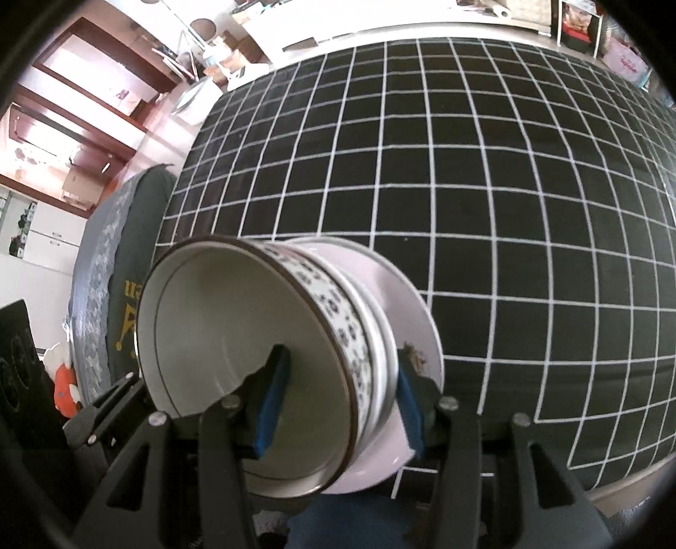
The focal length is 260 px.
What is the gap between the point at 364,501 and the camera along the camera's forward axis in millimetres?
162

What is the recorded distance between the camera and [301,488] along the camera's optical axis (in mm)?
78

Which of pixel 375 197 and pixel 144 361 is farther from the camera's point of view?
pixel 375 197

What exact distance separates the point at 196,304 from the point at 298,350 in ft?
0.183

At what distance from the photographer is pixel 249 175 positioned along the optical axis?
0.280m

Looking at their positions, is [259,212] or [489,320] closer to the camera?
[489,320]

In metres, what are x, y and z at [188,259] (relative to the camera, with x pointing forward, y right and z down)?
(0.099, -0.066, -0.012)

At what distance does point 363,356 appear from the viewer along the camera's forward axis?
81mm

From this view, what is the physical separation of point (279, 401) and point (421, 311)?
87 mm

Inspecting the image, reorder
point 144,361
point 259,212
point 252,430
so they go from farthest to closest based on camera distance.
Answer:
point 259,212 > point 144,361 > point 252,430

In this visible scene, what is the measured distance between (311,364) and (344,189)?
0.170 metres

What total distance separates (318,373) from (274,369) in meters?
0.023

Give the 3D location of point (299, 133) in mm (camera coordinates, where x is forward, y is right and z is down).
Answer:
(266, -47, -182)

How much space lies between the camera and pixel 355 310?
88mm

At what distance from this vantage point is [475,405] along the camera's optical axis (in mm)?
153

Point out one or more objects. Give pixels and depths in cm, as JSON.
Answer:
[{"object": "white grid", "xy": [507, 168], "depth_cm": 17.4}, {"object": "plate", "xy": [405, 304], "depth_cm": 14.1}]

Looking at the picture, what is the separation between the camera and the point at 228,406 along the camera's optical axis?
0.072 m

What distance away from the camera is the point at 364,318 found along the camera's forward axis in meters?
0.088
